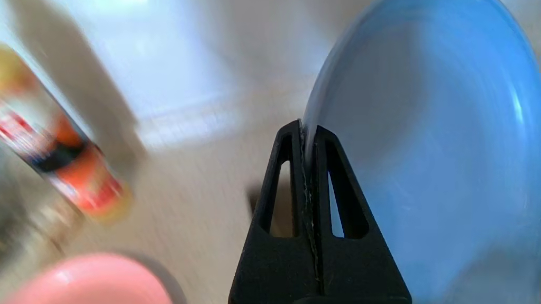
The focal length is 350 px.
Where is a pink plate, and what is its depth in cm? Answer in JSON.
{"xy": [89, 288], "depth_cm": 33.3}
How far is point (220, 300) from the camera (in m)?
0.307
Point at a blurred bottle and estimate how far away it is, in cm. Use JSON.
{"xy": [36, 118], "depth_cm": 29.0}
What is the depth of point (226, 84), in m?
0.425
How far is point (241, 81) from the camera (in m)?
0.426
